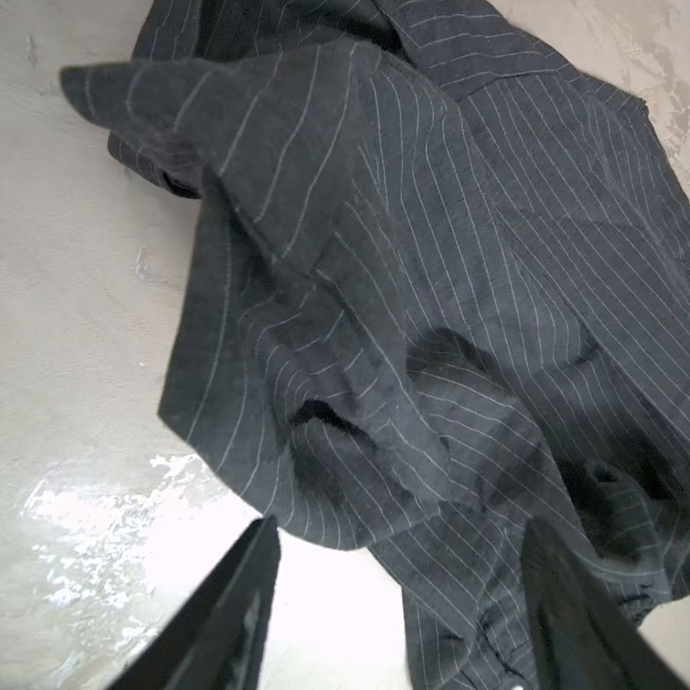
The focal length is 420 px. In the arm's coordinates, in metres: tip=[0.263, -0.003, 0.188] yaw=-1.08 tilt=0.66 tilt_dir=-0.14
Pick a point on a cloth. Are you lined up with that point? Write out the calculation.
Cloth: at (459, 356)
Going straight down, the gripper lands at: (272, 407)
Error right in the picture ≈ 0.118 m
Error up in the picture ≈ 0.025 m
Picture right, in the arm's axes = (cos(yaw), sin(yaw)) = (cos(-1.08), sin(-1.08)) = (0.471, -0.882)
Picture up, in the arm's axes = (-sin(yaw), cos(yaw)) = (0.882, 0.471)
Move = error right · picture right + error up · picture up = 0.118 · (0.471, -0.882) + 0.025 · (0.882, 0.471) = (0.078, -0.092) m
New position = tip + move = (0.263, -0.003) + (0.078, -0.092) = (0.341, -0.095) m
Distance to move = √(0.078² + (-0.092)²) = 0.121 m
Lined up (within 0.02 m)? 0.121 ≥ 0.02, so no
